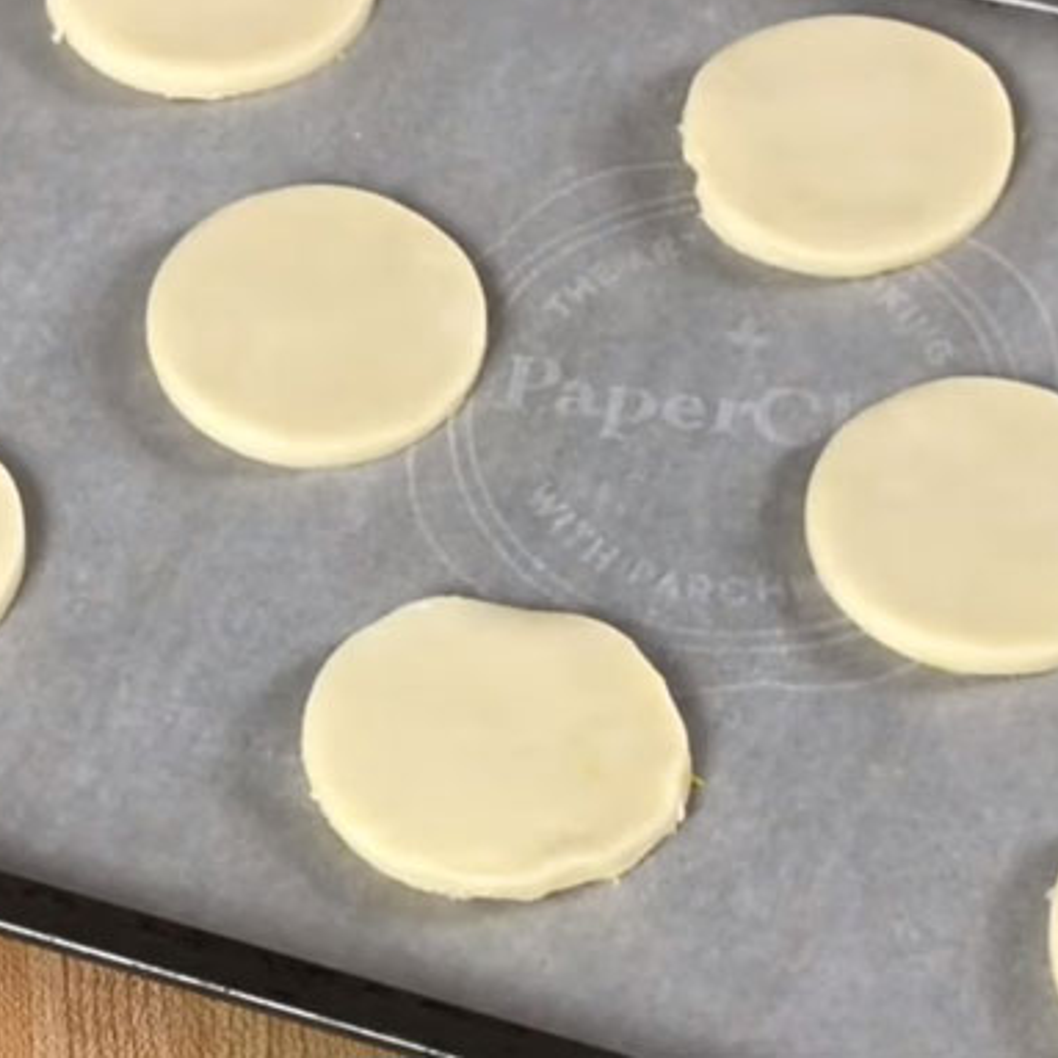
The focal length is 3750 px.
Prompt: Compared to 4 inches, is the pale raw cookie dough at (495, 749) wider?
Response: nope

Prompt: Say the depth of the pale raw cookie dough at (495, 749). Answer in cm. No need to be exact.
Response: 67 centimeters

